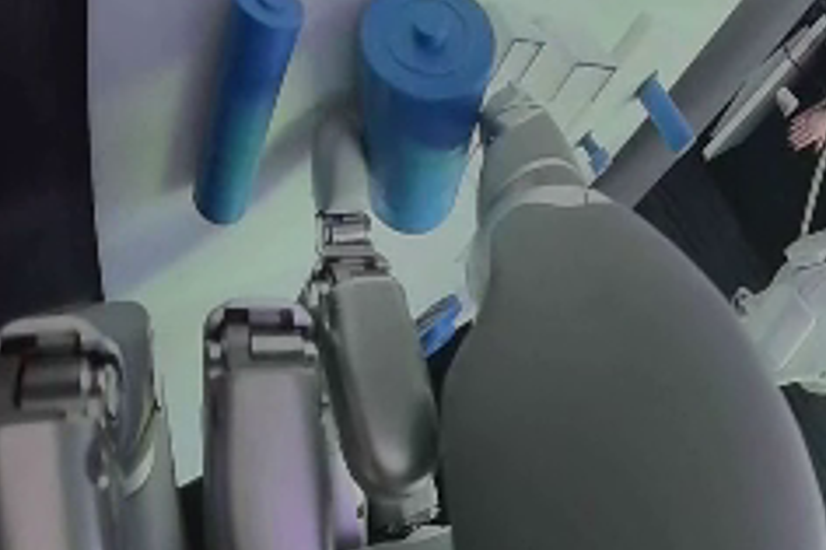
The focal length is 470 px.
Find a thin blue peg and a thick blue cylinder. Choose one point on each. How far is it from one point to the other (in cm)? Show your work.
Thin blue peg: at (246, 99), depth ≈ 8.6 cm
Thick blue cylinder: at (411, 99), depth ≈ 10.4 cm
Offset in the image plane ≈ 3.2 cm
Depth offset = 10.4 - 8.6 = 1.8 cm
Distance = √(offset in the image plane² + depth offset²) = √(3.2² + 1.8²) = 3.7 cm
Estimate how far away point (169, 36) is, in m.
0.081
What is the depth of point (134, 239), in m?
0.113
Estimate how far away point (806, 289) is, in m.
0.313
